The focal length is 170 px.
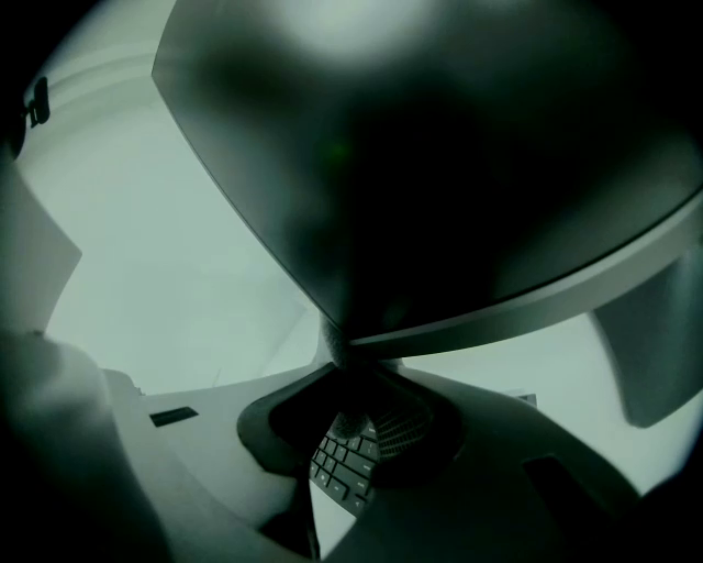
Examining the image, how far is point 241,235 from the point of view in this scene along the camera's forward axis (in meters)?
0.720

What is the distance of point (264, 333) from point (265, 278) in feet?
0.836

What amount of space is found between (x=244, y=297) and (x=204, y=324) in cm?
20.0

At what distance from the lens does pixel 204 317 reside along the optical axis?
0.518 meters

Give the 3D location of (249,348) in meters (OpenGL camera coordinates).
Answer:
(-0.425, -0.290, -0.595)

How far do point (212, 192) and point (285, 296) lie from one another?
68.1 cm

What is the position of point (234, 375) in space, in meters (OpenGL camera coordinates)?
(-0.463, -0.383, -0.516)

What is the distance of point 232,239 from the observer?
0.685 meters

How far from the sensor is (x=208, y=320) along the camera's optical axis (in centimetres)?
52.3

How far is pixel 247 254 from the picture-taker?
2.353 feet

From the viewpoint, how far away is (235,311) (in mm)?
607

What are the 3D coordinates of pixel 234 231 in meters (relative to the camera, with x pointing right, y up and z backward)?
(-0.579, 0.226, -0.701)

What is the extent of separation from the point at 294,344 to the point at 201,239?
629 millimetres

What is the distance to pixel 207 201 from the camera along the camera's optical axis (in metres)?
0.636

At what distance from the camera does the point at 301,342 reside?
0.599 metres

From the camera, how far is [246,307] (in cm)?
64.2
